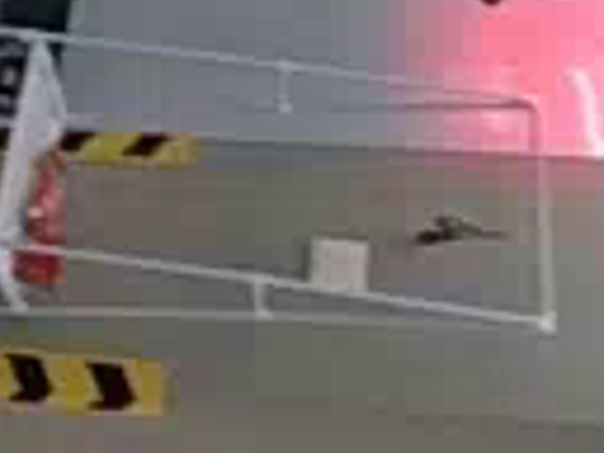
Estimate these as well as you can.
Given the spot at (436, 233) and the spot at (507, 16), return the one farther from the camera. -> spot at (507, 16)
Seen from the camera, which is farther off, the spot at (464, 30) or the spot at (30, 186)? -> spot at (464, 30)
the spot at (521, 195) further than 1 meter from cam -> Yes.
Could you estimate how far the spot at (342, 276) is from the camera? Use m. -> 2.37
So how far away from us is the spot at (422, 450) in this picture? Use m. -> 2.36
